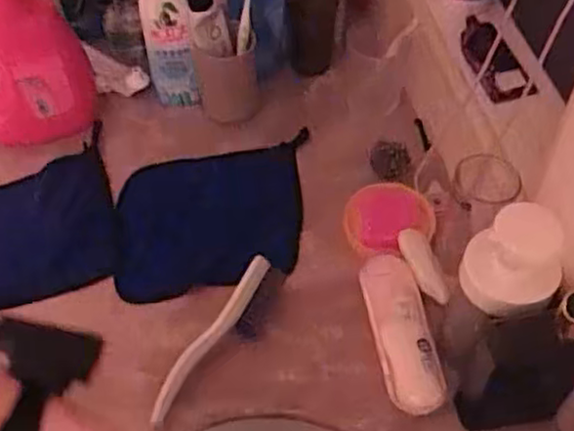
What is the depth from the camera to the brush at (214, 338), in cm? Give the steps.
Edges: (268, 260), (149, 420)
Physical span across the view ≈ 19.3 cm
Apparent span = √((268 − 149)² + (420 − 260)²) = 199 px
Focal length ≈ 690 px
Distance = focal length × physical span / apparent span = 690 × 19.3 / 199 = 66.9 cm
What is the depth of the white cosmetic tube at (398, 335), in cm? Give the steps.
Edges: (379, 255), (425, 415)
Physical span across the view ≈ 16.4 cm
Apparent span = √((425 − 379)² + (415 − 255)²) = 166 px
Distance = focal length × physical span / apparent span = 690 × 16.4 / 166 = 68.2 cm
